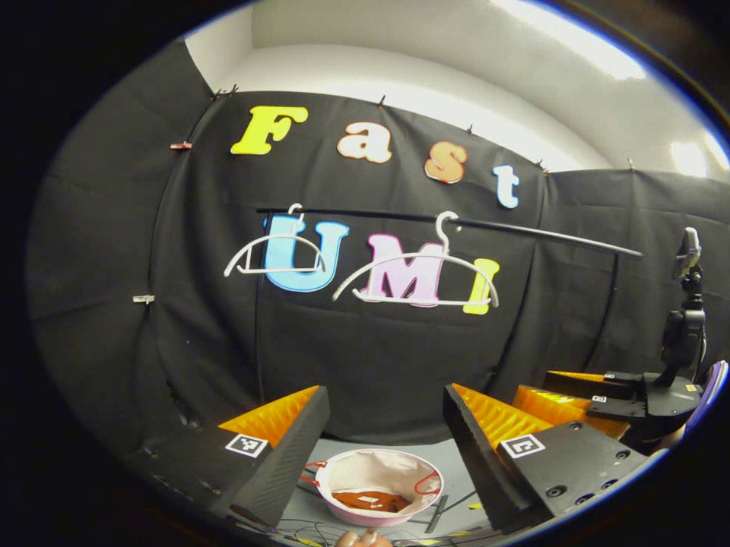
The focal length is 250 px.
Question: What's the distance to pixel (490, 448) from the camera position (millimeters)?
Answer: Roughly 62 mm.

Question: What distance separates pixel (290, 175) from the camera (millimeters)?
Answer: Roughly 881 mm.

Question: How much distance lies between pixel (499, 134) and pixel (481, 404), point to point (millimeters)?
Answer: Roughly 1675 mm.

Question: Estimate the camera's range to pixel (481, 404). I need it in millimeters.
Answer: Roughly 107 mm.

